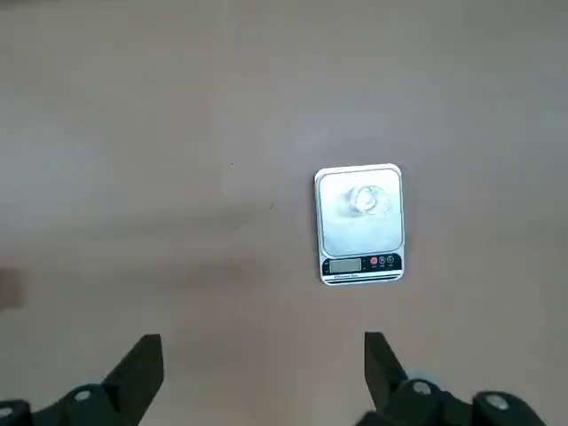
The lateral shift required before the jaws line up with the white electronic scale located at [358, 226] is 13.1cm to the right.
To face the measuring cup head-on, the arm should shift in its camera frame up.
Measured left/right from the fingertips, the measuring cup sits 14.2cm to the right.
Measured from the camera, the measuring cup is 56.8cm away.
